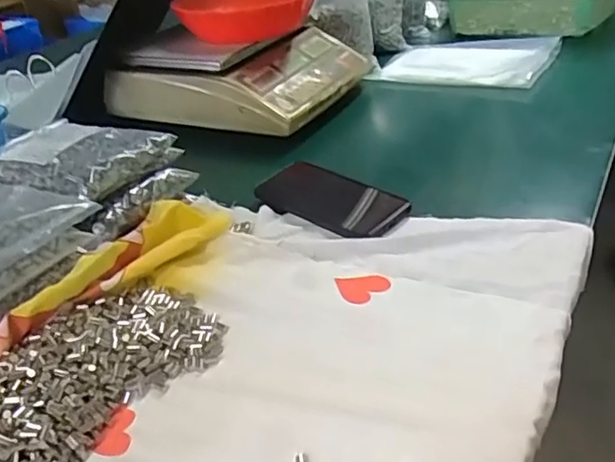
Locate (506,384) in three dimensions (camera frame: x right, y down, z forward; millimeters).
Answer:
(135, 104, 409)

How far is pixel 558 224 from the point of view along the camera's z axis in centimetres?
55.9

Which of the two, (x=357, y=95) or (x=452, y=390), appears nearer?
(x=452, y=390)

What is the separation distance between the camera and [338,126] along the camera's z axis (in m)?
0.957

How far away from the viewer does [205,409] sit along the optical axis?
40.8 cm

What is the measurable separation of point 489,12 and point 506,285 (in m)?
0.741

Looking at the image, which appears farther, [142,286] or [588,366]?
[588,366]

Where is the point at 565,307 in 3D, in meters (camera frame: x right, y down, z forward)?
(0.198, 0.059, 0.466)

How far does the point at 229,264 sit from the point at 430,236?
0.610 feet

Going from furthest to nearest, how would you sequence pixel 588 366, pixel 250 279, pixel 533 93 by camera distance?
pixel 588 366
pixel 533 93
pixel 250 279

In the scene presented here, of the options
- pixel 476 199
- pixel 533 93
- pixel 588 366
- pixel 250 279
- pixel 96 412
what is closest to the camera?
pixel 96 412

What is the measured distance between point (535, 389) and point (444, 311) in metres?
0.096

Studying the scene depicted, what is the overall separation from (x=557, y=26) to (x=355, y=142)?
412 millimetres

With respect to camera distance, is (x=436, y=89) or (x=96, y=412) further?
(x=436, y=89)

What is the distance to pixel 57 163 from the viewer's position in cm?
55.5

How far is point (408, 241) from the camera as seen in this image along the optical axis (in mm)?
551

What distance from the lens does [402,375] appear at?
1.393ft

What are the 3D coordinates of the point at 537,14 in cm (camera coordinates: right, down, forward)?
(38.4, -36.1, 102.7)

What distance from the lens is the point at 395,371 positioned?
1.404 feet

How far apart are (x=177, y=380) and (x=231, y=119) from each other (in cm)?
44.3

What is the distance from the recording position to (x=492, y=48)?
0.977m

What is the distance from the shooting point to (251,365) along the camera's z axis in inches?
17.37

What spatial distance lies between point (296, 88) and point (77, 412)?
53.5 cm
